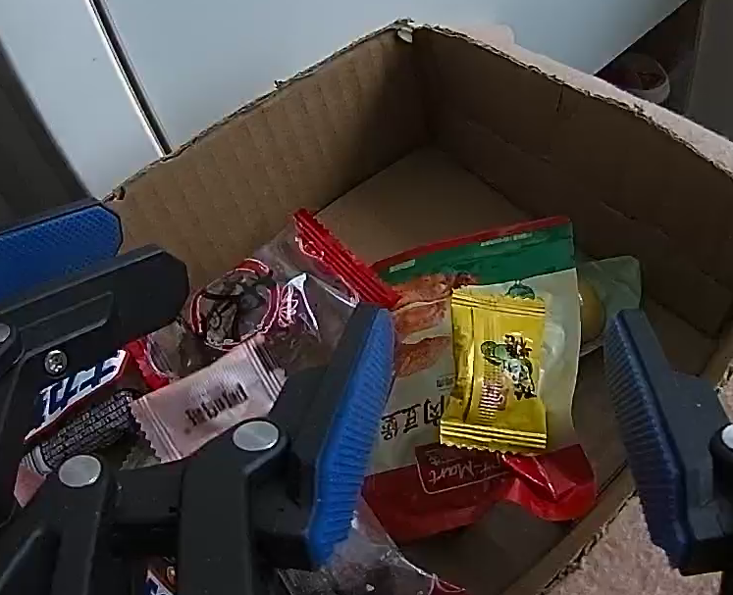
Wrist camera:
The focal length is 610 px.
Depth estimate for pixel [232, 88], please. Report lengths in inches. Roughly 10.3 in.
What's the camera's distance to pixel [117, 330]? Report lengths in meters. Approximately 0.122 m.
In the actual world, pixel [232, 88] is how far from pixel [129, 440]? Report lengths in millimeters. I get 161 mm.
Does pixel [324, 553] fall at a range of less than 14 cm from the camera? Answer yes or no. yes
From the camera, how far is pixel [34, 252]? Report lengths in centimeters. Looks like 13.4 cm.
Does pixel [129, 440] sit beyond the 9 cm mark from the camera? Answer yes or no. yes
